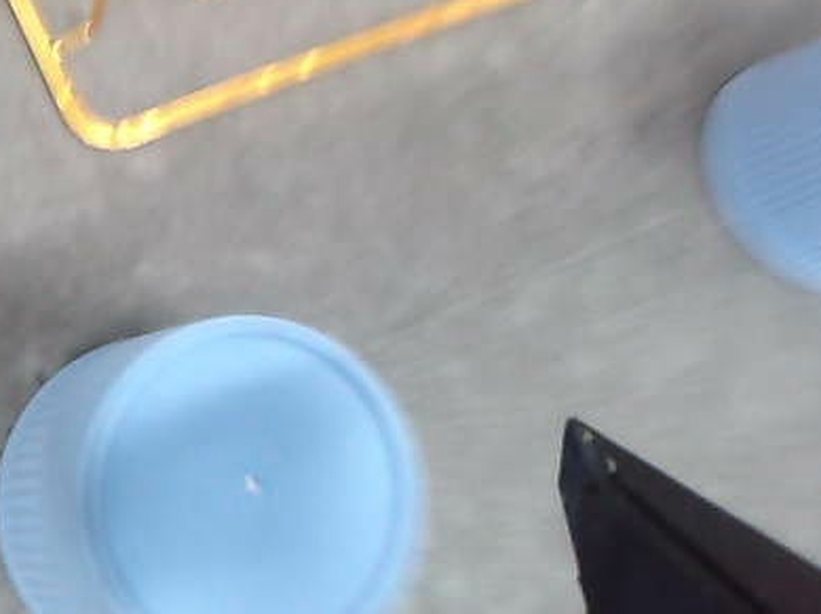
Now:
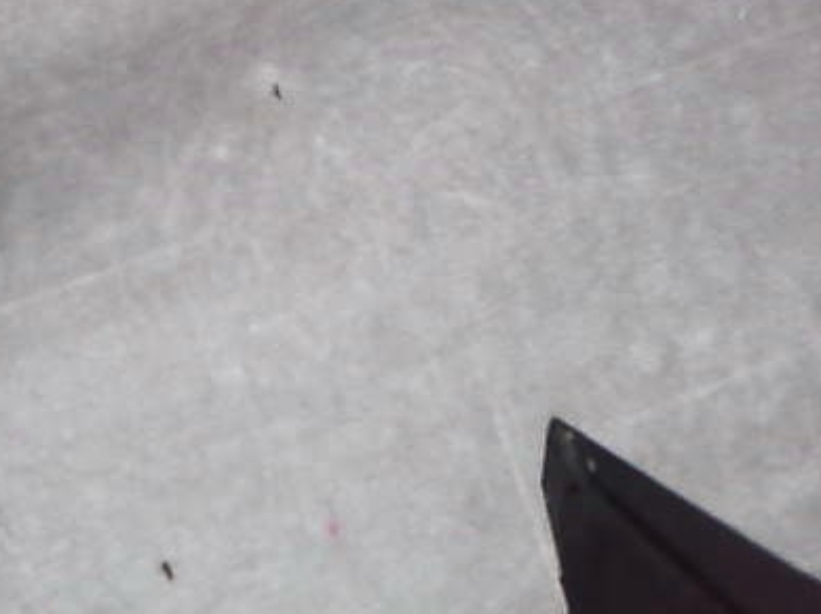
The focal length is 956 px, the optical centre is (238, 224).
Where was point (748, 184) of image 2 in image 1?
[465, 434]
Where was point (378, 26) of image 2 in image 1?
[131, 314]
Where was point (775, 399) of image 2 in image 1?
out of view
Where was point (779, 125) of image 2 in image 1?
[483, 381]
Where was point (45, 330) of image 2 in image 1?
out of view
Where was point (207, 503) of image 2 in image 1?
out of view
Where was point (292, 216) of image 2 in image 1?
hidden
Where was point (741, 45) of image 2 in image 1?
[441, 315]
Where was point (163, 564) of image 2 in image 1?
out of view
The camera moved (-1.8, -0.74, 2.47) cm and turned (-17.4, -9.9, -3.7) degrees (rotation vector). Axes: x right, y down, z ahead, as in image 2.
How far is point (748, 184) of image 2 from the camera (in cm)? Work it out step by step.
Same point in image 1: (465, 434)
Lens distortion: small
Corrected for the turn = (465, 434) rotated by (17.4, 9.9, 3.7) degrees = (637, 163)
Disparity in x = 637 − 748 = -111 px
Pixels from centre = 637 − 238 = 399 px
Depth = (focal length × move right − pixels from centre × move ahead) / disparity = (956 × (-1.8) − 399 × 2.47) / (-111) = (-1720.8 − 985.53) / (-111) = -2706.33 / (-111) = 24.4 cm
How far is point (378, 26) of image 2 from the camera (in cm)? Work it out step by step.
Same point in image 1: (131, 314)
Lens distortion: small
Corrected for the turn = (131, 314) rotated by (17.4, 9.9, 3.7) degrees = (301, 18)
Disparity in x = 301 − 378 = -77 px
Pixels from centre = 301 − 238 = 63 px
Depth = (focal length × move right − pixels from centre × move ahead) / disparity = (956 × (-1.8) − 63 × 2.47) / (-77) = (-1720.8 − 155.61) / (-77) = -1876.41 / (-77) = 24.4 cm
